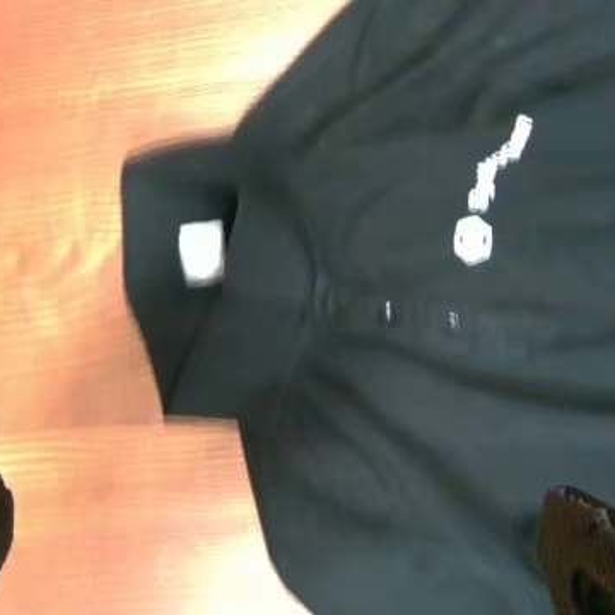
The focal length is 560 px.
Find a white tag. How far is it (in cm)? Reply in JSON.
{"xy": [199, 233], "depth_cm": 35.3}
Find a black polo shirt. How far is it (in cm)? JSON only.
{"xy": [506, 315], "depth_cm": 35.3}
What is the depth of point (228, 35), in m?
0.34
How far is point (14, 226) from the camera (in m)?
0.36
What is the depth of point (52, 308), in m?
0.36
